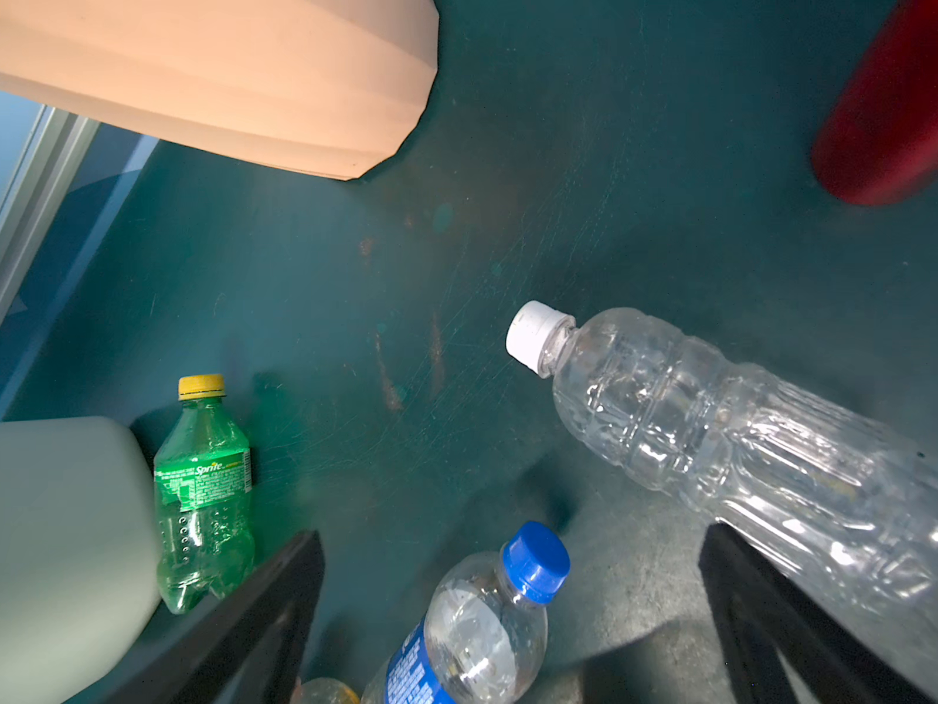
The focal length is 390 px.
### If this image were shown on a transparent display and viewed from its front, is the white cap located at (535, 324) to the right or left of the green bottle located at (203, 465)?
right

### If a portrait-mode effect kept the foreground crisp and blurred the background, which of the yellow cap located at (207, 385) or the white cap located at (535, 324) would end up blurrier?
the yellow cap

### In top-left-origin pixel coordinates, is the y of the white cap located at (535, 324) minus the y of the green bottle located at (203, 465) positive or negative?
negative

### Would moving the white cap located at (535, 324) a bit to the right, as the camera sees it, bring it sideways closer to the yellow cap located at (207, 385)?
no

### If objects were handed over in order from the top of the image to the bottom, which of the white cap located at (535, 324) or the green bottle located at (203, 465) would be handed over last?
the green bottle

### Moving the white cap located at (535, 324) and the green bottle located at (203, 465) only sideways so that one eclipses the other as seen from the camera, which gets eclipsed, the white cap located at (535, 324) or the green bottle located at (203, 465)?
the green bottle

